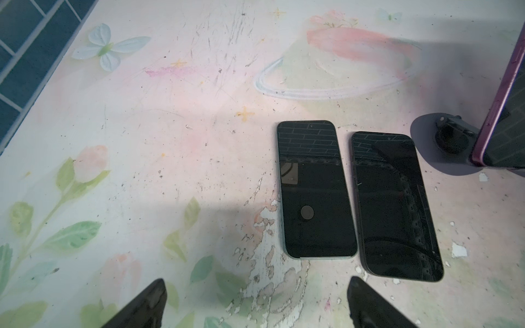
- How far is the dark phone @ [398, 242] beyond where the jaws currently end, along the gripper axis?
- Around 73mm.
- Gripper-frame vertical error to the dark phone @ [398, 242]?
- 45mm down.
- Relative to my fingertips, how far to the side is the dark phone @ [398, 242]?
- 143mm right.
